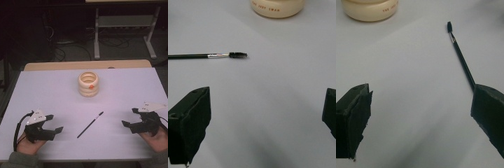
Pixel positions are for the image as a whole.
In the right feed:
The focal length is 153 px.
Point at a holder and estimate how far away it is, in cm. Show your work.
Location: (370, 9)
Edges: (344, 11), (395, 11)
Apparent span = 395 − 344 = 51 px
Physical span ≈ 8.9 cm
Depth = focal length × physical span / apparent span = 153 × 8.9 / 51 = 26.7 cm
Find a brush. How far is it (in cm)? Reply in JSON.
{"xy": [461, 55], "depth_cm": 23.2}
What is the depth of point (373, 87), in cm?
19.1
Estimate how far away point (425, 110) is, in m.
0.176
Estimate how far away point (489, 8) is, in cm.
33.9
